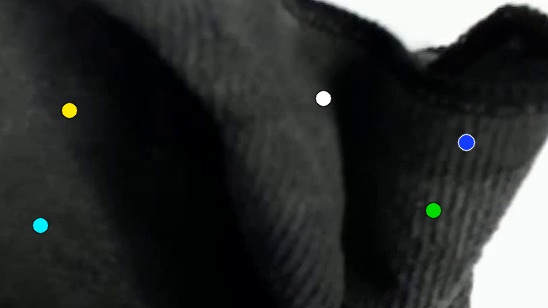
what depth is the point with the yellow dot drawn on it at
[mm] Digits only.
131
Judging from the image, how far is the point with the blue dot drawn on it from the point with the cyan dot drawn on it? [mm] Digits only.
74
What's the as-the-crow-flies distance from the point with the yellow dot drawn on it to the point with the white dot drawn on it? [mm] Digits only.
45
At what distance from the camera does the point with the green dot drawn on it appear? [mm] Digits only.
132
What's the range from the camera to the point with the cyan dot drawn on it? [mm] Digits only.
131
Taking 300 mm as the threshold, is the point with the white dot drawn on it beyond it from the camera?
No.
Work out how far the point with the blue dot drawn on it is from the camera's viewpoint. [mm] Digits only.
127
